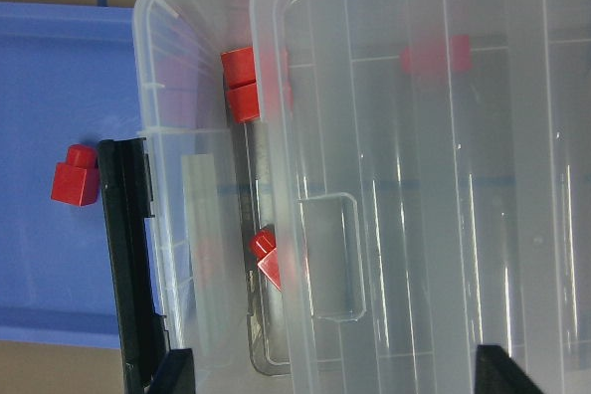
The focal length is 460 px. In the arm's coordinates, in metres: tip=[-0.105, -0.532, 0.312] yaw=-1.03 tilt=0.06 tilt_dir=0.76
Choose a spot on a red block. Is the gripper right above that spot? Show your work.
Red block: pixel (76, 184)
Spot straight below the gripper: (315, 230)
Gap right in the image ≈ -0.228 m
Gap up in the image ≈ 0.053 m
Image right, in the arm's axes = (cos(yaw), sin(yaw)) = (cos(-1.03), sin(-1.03)) = (0.515, -0.857)
Image up, in the arm's axes = (-sin(yaw), cos(yaw)) = (0.857, 0.515)
Move = gap right · image right + gap up · image up = -0.228 · (0.515, -0.857) + 0.053 · (0.857, 0.515) = (-0.072, 0.223) m
Target = tip + move = (-0.105, -0.532) + (-0.072, 0.223) = (-0.177, -0.309) m
Distance to move = √((-0.072)² + 0.223²) = 0.234 m
Lined up (within 0.02 m)? 0.234 ≥ 0.02, so no
